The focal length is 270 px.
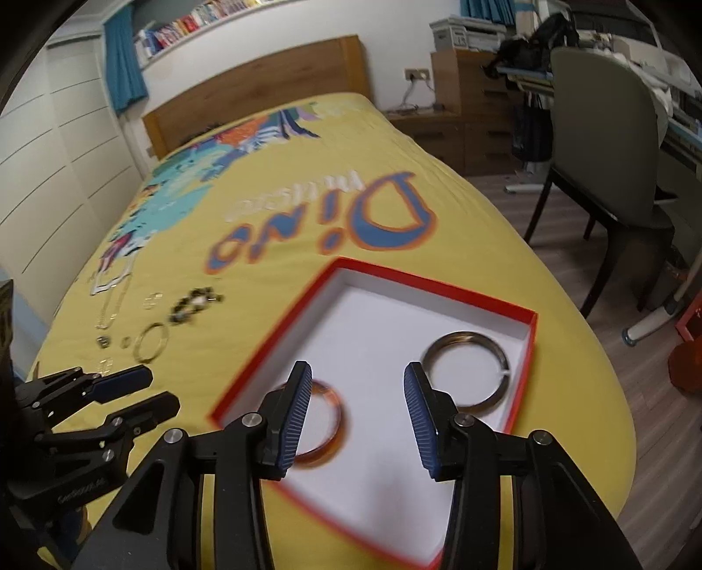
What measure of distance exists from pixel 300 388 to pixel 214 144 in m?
1.503

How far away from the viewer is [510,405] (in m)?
0.159

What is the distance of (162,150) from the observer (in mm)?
1336

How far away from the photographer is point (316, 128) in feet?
3.056

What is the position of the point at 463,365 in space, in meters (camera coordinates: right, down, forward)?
(0.088, 0.055, 0.207)

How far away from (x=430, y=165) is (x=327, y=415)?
1.701 ft

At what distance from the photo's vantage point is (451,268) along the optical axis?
28.7 cm

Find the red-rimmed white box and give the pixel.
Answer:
[524, 347]

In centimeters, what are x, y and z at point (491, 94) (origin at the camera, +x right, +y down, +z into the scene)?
(76.1, -116.8, 106.6)

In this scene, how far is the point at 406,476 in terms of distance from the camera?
6.31 inches

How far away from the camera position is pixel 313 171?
56.6 centimetres

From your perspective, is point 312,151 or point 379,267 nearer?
point 379,267

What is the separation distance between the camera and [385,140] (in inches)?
26.80

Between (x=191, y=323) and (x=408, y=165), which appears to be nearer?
(x=191, y=323)

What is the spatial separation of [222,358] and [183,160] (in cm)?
144.4

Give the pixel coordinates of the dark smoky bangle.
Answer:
[467,371]

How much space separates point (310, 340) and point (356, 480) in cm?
13.8

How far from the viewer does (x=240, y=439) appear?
64 millimetres

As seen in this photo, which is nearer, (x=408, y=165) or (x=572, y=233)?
(x=408, y=165)
